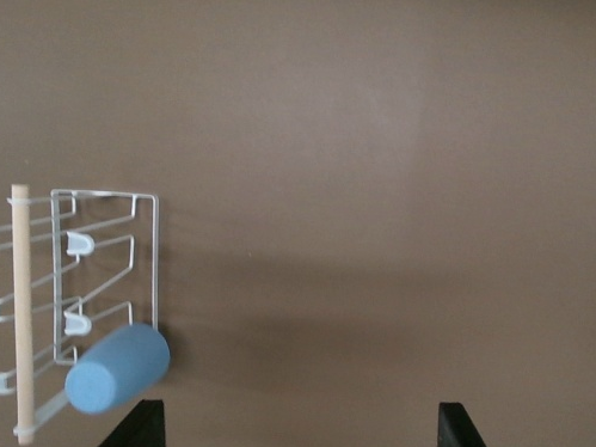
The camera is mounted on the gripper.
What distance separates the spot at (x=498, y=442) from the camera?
0.598 metres
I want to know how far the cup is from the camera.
0.490 metres
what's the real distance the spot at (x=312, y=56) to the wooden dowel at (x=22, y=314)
0.414 metres
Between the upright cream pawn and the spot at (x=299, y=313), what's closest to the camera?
This photo doesn't show any upright cream pawn.
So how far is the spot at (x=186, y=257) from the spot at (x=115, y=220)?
0.101 metres
